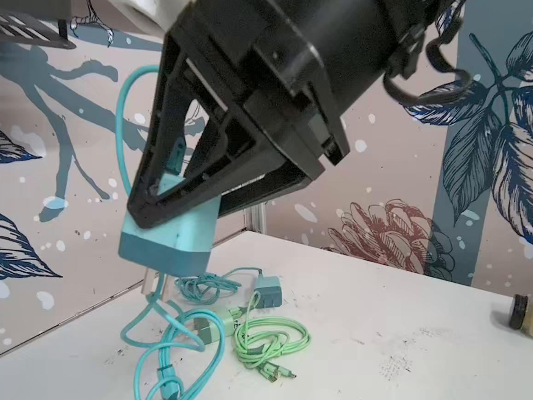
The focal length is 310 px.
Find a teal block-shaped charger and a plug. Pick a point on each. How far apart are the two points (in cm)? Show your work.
Teal block-shaped charger: at (171, 248), depth ≈ 14.8 cm
Plug: at (269, 288), depth ≈ 47.0 cm
Difference across the image ≈ 6.2 cm
Depth difference = 47.0 - 14.8 = 32.2 cm
Total distance = √(difference across the image² + depth difference²) = √(6.2² + 32.2²) = 32.8 cm
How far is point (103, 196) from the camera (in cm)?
50.5
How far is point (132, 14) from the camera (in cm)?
16.9
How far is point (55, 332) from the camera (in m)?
0.426
